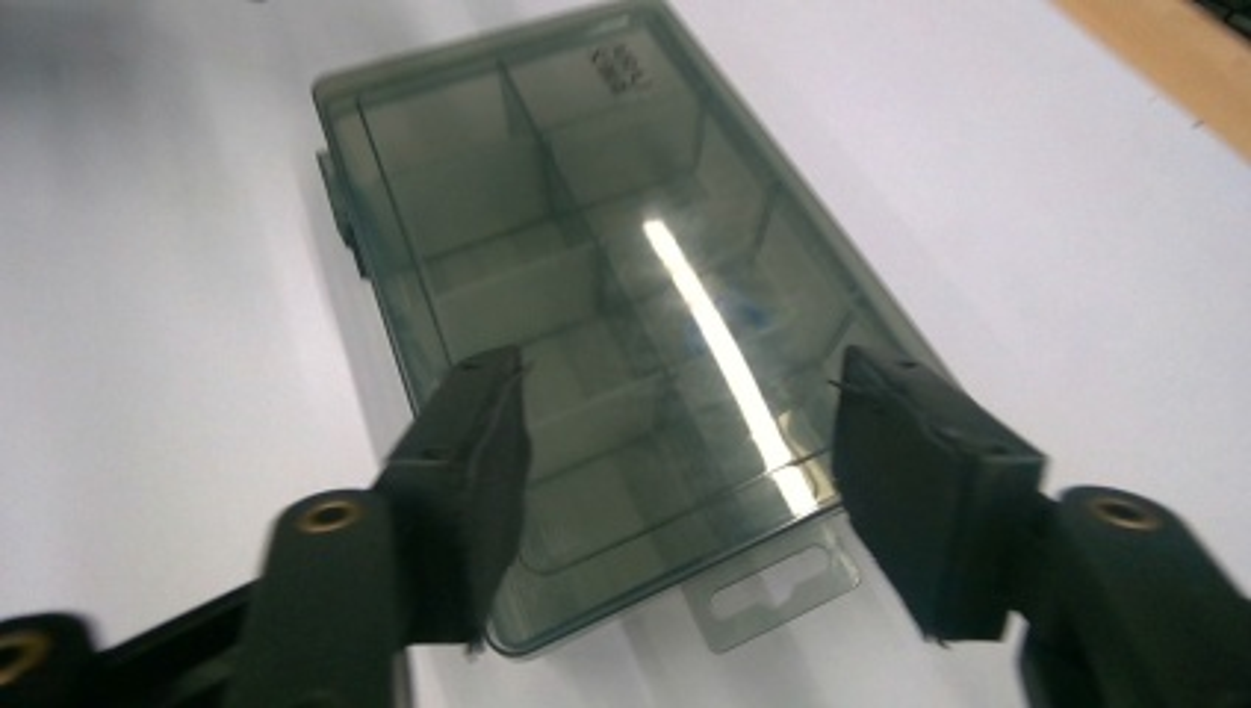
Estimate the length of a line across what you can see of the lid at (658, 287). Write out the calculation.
Physical span ≈ 13.3 cm
Opposite edges: (402, 374), (836, 228)
Span in pixels = √((836 − 402)² + (374 − 228)²) = 458 px
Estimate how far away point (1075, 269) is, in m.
0.240
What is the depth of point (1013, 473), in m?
0.068
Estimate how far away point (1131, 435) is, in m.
0.211
